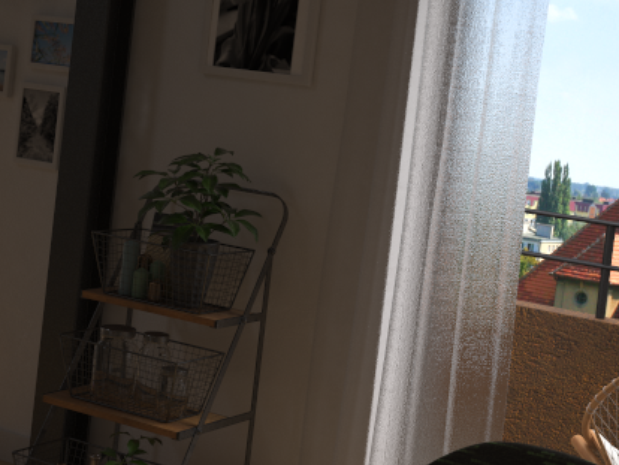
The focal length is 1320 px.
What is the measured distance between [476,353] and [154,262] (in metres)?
1.01

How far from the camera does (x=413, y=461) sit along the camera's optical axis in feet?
12.4

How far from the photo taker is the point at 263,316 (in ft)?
13.2

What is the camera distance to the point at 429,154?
3.80m

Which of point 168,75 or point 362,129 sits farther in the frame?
point 168,75

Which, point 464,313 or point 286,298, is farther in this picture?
point 286,298

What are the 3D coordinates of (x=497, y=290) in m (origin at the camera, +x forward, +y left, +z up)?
(3.74, -0.53, -0.16)

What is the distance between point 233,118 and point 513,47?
38.7 inches

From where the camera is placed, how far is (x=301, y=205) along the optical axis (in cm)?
407

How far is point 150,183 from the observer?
4.37 metres

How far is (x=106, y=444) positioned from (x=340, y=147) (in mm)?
1342

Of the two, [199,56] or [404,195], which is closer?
[404,195]

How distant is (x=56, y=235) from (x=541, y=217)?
1.58 metres

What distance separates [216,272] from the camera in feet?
13.9

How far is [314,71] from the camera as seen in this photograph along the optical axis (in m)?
4.03

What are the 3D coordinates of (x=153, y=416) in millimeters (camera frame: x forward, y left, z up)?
(3836, 442, -519)

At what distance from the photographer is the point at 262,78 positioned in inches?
161

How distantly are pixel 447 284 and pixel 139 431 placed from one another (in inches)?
49.6

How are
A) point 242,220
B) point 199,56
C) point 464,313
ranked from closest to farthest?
1. point 464,313
2. point 242,220
3. point 199,56

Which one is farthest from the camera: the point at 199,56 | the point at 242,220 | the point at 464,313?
the point at 199,56

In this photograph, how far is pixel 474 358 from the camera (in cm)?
373

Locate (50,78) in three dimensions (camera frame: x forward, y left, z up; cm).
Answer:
(458, 89, 53)

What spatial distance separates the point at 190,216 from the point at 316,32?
674 millimetres
